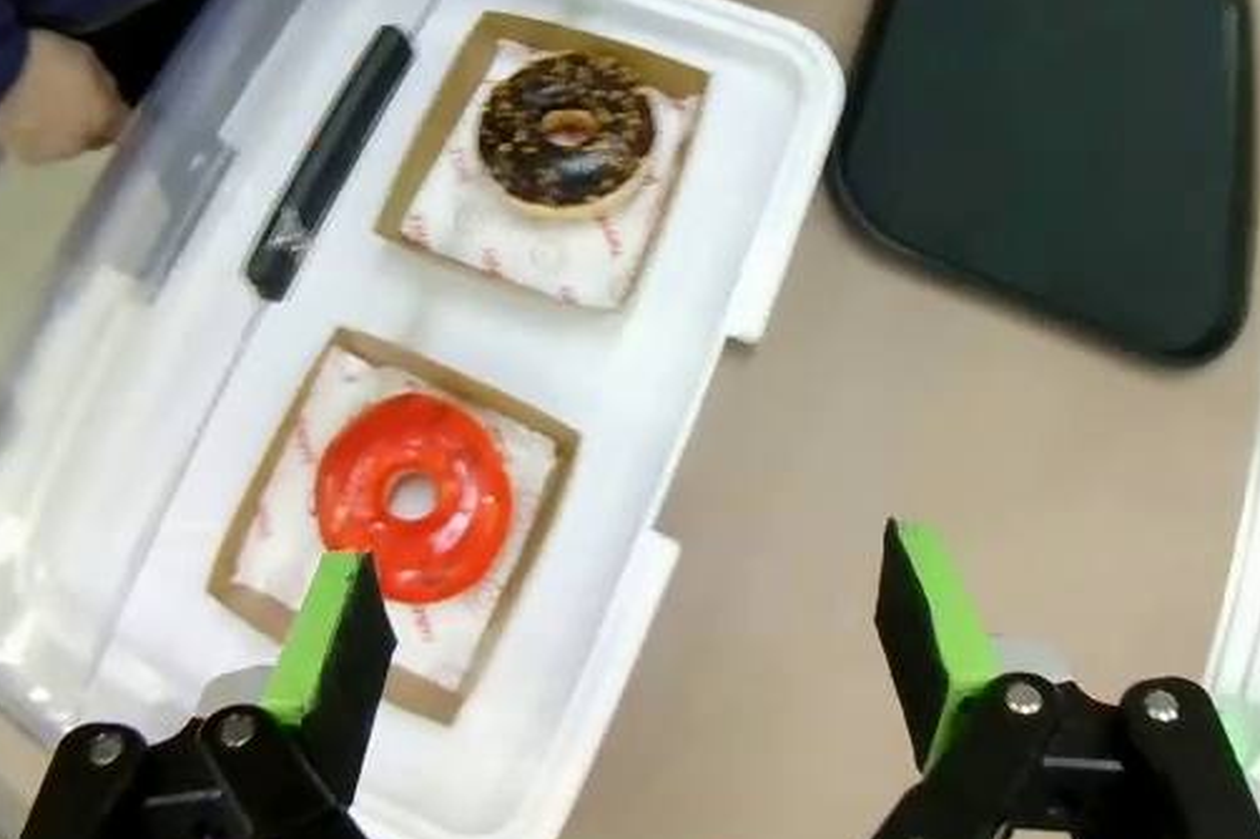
The estimated width of the chocolate donut at x=571, y=126 is eighty-six millimetres.
Given the red donut at x=430, y=558 and the black tray at x=1045, y=144, the farther one from the lens is the black tray.
